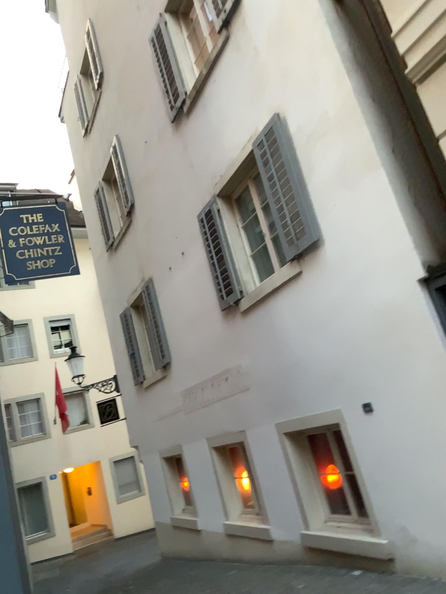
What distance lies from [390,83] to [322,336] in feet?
7.70

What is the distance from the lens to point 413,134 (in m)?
4.09

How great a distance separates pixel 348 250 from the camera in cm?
430

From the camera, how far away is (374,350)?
4.16 m

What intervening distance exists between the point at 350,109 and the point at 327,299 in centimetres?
167

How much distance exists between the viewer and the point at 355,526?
15.5ft

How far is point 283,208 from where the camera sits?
4.95m

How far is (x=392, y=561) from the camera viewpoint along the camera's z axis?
4215 millimetres

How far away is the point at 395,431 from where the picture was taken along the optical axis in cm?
405

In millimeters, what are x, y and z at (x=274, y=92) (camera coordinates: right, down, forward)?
(522, -1979, 4918)

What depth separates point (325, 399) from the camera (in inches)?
188

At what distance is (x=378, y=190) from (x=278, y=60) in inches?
72.3

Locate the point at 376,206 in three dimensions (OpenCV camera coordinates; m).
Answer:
(1.25, -0.68, 3.97)

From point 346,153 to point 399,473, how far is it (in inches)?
107

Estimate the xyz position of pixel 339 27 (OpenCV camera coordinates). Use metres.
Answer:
(1.03, -2.32, 4.33)

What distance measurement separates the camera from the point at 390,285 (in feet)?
12.9
